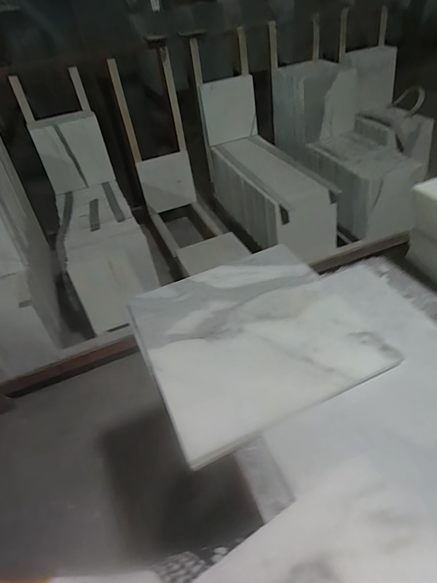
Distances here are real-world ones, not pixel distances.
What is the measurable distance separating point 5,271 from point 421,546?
139.8cm

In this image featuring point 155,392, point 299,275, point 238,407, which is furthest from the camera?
point 155,392

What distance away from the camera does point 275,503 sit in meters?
0.389

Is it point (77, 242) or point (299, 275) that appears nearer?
point (299, 275)

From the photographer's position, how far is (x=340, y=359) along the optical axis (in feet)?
1.567

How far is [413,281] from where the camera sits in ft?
2.020

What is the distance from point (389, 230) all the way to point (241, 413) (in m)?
1.434

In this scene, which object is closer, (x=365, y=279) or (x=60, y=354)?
(x=365, y=279)

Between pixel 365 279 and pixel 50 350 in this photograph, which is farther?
pixel 50 350

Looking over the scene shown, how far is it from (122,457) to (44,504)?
0.877 feet

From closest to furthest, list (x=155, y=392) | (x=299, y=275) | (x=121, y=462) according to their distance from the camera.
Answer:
(x=299, y=275)
(x=121, y=462)
(x=155, y=392)

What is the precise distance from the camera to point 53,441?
1310 millimetres

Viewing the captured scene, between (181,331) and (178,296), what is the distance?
0.080 m

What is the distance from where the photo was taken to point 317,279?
60.6 centimetres

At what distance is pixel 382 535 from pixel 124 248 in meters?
1.269

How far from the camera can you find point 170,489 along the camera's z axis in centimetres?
116.1

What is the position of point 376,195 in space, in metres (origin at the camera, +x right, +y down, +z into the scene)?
(0.678, -0.412, 1.574)

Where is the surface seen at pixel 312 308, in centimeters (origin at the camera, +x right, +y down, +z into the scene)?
(14.1, 2.5, 54.7)

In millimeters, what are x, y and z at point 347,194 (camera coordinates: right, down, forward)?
(571, -431, 1618)

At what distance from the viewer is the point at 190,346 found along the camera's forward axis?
0.527 metres

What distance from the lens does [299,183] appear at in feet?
5.230

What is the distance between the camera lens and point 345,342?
0.496 m

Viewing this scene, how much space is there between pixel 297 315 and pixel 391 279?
0.200 meters
